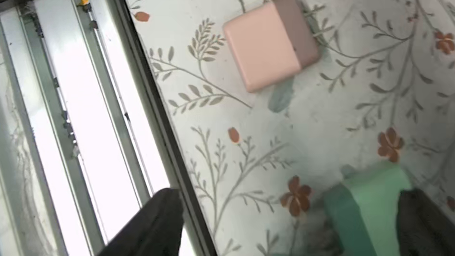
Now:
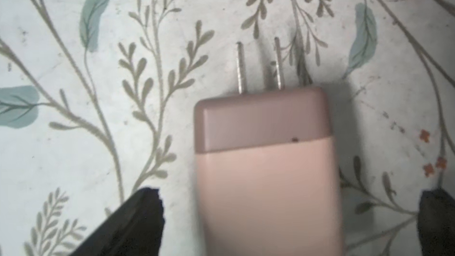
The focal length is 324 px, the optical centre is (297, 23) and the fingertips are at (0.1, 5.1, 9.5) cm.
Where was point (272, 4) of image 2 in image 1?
out of view
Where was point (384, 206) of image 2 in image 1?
[387, 35]
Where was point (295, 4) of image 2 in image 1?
out of view
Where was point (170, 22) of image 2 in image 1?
out of view
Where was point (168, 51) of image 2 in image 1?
out of view
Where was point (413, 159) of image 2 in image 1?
[402, 14]
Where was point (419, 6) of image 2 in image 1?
out of view
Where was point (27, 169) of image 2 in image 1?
[188, 6]
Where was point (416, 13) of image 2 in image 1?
out of view
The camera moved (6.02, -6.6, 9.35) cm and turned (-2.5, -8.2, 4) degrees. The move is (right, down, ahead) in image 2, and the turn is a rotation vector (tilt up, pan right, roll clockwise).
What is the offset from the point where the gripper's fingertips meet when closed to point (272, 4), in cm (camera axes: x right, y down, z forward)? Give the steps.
In image 1: out of view, so can't triangulate
Estimated depth ≈ 12.7 cm
Right of the camera = (x - centre x) × depth / focal length = (272 - 297) × 12.7 / 324 = -1.0 cm
Down from the camera = (y - centre y) × depth / focal length = (4 - 23) × 12.7 / 324 = -0.7 cm
Offset = (right, down, depth) - fingertips = (-1.0, -0.7, 12.7) - (0.1, 5.1, 9.5) = (-1.1, -5.8, 3.2) cm
Between the fingers? no
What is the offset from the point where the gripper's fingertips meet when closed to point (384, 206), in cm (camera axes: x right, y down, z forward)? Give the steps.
In image 1: (387, 35)
Lens distortion: small
Without the rotation = (387, 35) rotated by (2.5, 8.2, -4) degrees = (439, 13)
Shift in y = 13 - 206 = -193 px
Pixels from centre = 13 - 23 = -10 px
Depth = (focal length × move down - pixels from centre × move ahead) / shift = (324 × (-6.6) - (-10) × 9.35) / (-193) = (-2138.4 - (-93.5)) / (-193) = -2044.9 / (-193) = 10.6 cm
Right of the camera ≈ 2.9 cm
Down from the camera ≈ 5.6 cm
Offset = (right, down, depth) - fingertips = (2.9, 5.6, 10.6) - (0.1, 5.1, 9.5) = (2.8, 0.5, 1.1) cm
Between the fingers? maybe
